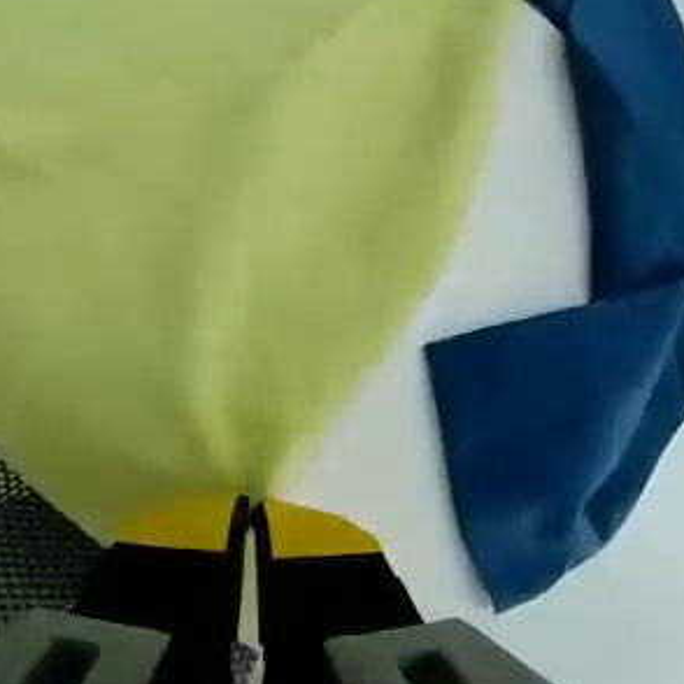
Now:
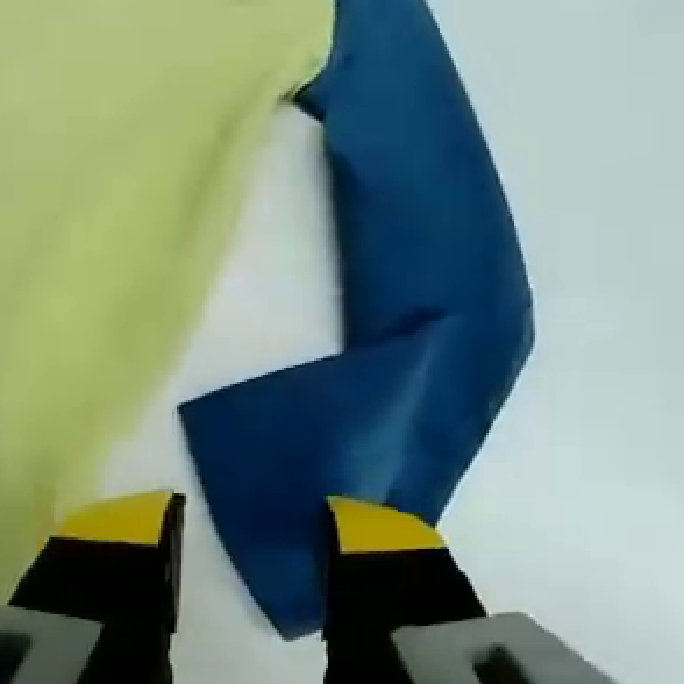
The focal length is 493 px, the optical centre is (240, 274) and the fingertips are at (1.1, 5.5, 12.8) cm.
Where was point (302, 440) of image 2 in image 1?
[567, 393]
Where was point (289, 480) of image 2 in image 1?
[545, 437]
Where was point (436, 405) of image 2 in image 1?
[671, 368]
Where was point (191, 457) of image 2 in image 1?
[434, 406]
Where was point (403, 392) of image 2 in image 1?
[660, 350]
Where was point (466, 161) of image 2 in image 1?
out of view
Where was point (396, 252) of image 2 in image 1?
[648, 189]
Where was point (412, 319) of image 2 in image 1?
[667, 270]
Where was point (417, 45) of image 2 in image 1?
out of view
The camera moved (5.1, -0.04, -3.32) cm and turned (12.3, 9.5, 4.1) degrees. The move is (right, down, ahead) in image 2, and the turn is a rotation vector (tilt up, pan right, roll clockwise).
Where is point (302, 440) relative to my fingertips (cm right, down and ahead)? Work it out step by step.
In image 1: (567, 393)
Lens distortion: too large to triangulate
Depth by eye ≈ 14.4 cm
Right of the camera ≈ 1.9 cm
Down from the camera ≈ 5.1 cm
From the fingertips = (right, down, depth) − fingertips = (1.9, 5.1, 14.4) − (1.1, 5.5, 12.8) = (0.8, -0.4, 1.6) cm
Between the fingers? no
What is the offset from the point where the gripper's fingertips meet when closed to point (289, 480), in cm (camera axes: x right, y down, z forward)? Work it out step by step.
In image 1: (545, 437)
Lens distortion: too large to triangulate
Depth by eye ≈ 14.0 cm
Right of the camera ≈ 1.5 cm
Down from the camera ≈ 6.3 cm
From the fingertips = (right, down, depth) − fingertips = (1.5, 6.3, 14.0) − (1.1, 5.5, 12.8) = (0.4, 0.8, 1.2) cm
Between the fingers? maybe
